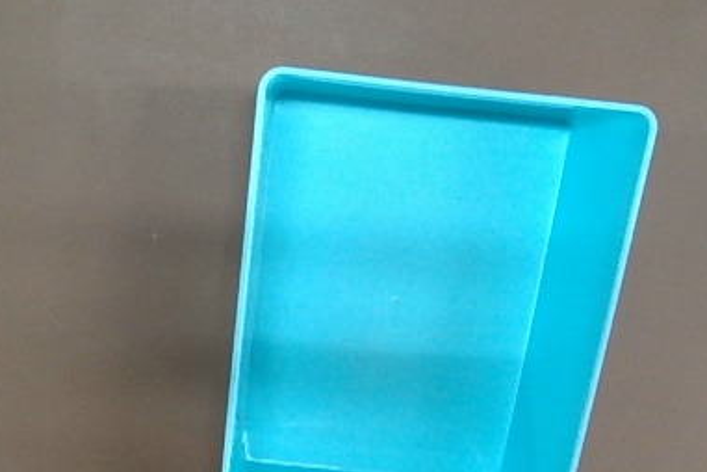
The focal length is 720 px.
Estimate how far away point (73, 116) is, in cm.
52.8
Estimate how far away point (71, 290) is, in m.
0.563
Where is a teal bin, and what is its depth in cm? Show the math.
Location: (442, 229)
Opposite edges: (239, 302), (606, 338)
Size in pixels = sqrt((606 - 239)**2 + (338 - 302)**2) = 369 px
Actual size ~ 26.1 cm
Distance from the camera = focal length * actual size / size in pixels = 720 * 26.1 / 369 = 50.9 cm
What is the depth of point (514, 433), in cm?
57.5
